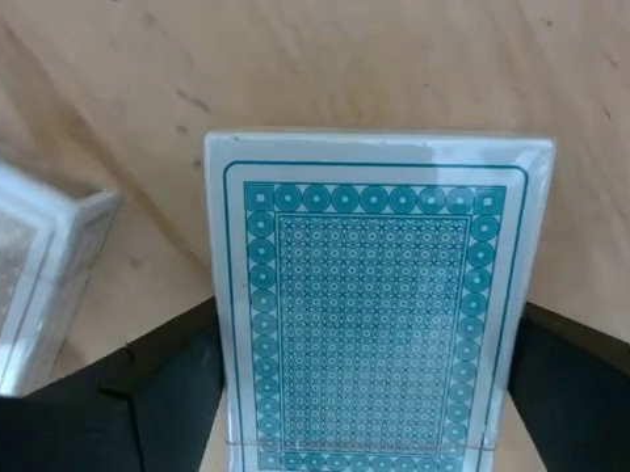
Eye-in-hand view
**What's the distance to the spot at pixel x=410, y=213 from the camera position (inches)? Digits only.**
3.3

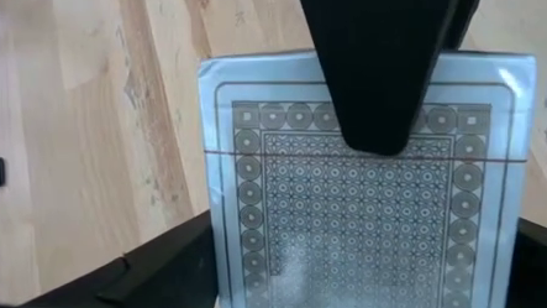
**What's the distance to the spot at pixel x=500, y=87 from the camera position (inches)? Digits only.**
2.8

